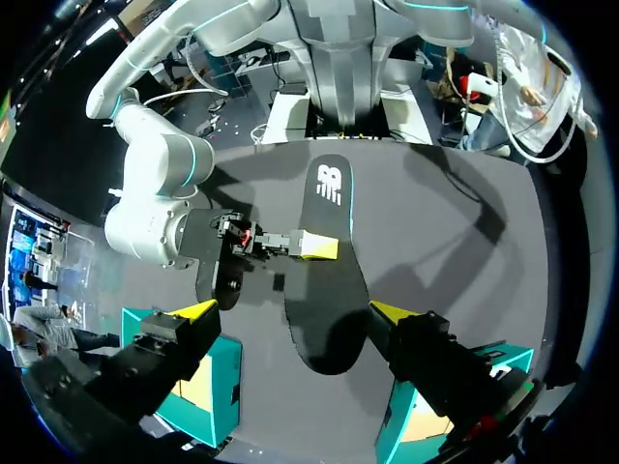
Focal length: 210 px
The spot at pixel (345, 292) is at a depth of 0.197 m.
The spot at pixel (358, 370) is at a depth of 0.387 m.
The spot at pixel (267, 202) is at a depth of 0.565 m.
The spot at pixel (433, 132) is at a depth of 1.349 m.
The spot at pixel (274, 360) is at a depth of 0.431 m.
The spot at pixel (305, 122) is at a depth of 0.922 m.
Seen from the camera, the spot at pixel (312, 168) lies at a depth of 0.256 m.
